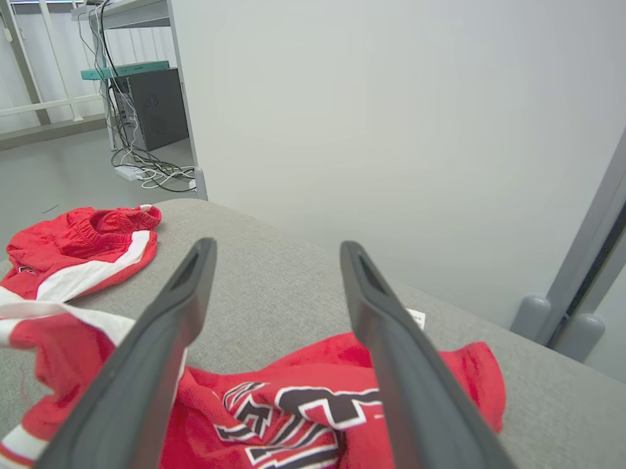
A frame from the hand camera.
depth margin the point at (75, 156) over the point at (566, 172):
58 inches
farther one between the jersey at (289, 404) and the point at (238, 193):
the point at (238, 193)
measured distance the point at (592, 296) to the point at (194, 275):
24 inches
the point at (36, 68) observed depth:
82 inches
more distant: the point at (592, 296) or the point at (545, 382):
the point at (592, 296)
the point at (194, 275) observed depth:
3 inches
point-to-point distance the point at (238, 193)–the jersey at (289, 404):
33 inches
